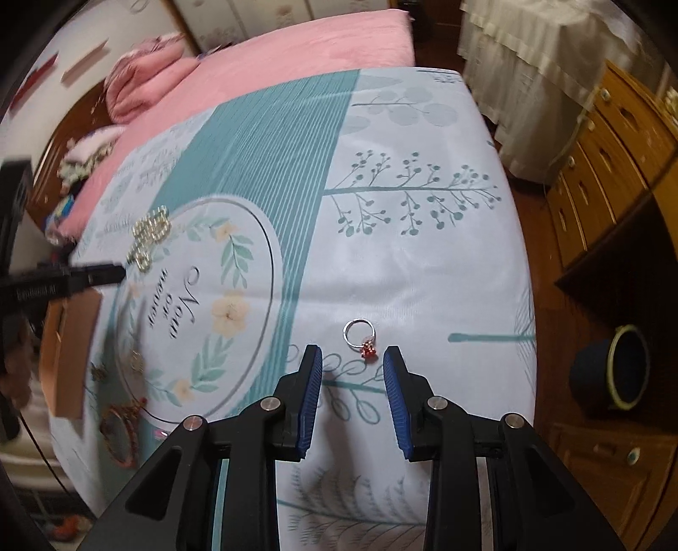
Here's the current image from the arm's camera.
The spot at (545,283) or the spot at (157,327), which one's closer?
[a] the spot at (545,283)
[b] the spot at (157,327)

b

How much further away from here is the spot at (326,207) than the spot at (352,291)?
[a] 5.0 cm
[b] 2.5 cm

b

What's the distance from my viewpoint to the spot at (563,261)?
[a] 66.4 cm
[b] 110.4 cm

a

